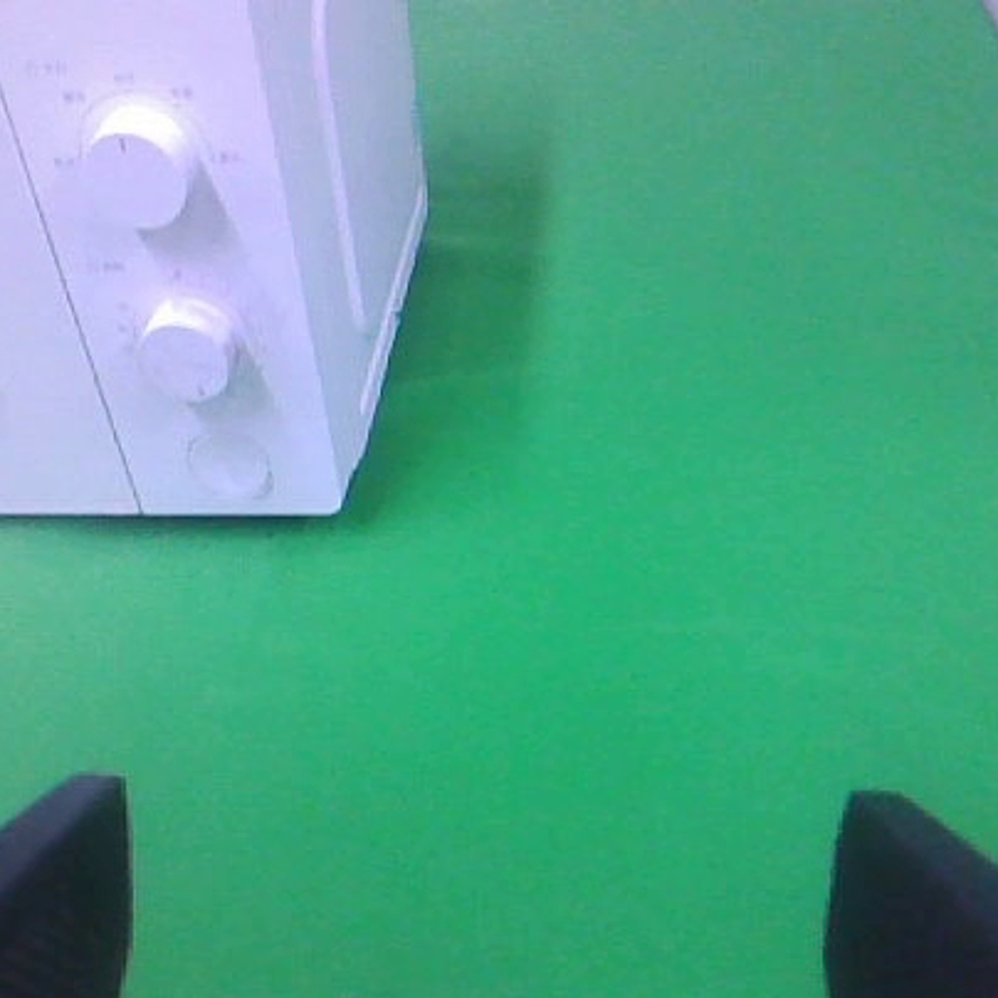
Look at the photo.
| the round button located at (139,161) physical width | 0.036 m |
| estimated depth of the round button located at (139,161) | 0.419 m |
